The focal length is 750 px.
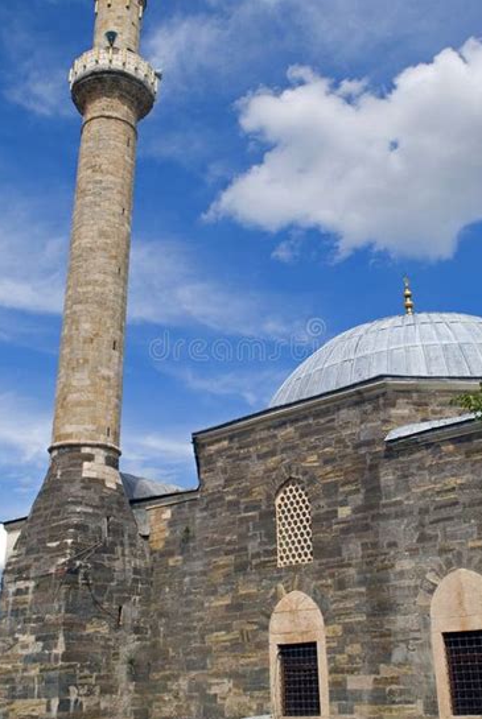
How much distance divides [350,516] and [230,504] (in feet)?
7.50

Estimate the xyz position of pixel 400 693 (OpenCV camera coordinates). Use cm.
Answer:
(192, 400, 903)

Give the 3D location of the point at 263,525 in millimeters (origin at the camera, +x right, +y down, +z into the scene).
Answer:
(337, 2470, 11200)

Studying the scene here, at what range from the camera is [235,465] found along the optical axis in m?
11.9

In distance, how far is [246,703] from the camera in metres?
10.6

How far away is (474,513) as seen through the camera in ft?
29.6

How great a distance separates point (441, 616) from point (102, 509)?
5.76 metres

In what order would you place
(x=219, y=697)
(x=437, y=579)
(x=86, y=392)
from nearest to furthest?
1. (x=437, y=579)
2. (x=219, y=697)
3. (x=86, y=392)

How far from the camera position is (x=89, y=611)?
37.8 ft

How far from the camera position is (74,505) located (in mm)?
12049

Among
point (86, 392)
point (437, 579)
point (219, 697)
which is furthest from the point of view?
point (86, 392)

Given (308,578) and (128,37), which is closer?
(308,578)

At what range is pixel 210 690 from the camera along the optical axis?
36.2 feet

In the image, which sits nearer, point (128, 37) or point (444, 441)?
point (444, 441)

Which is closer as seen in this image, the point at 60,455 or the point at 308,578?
the point at 308,578

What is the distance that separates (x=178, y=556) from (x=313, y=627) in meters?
2.97

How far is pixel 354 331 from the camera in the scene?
1446cm

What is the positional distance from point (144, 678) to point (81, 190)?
8866 mm

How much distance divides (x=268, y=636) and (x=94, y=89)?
11.0 m

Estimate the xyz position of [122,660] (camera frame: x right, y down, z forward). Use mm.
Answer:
(-1824, 4632, 11740)

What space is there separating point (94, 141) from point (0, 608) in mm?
8764

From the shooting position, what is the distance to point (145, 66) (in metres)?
15.7

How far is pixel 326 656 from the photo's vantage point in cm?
987
